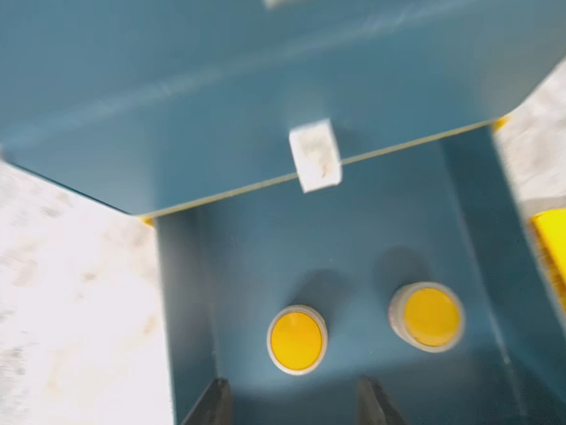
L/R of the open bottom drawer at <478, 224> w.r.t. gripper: Right.
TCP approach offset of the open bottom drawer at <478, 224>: 10.8 cm.
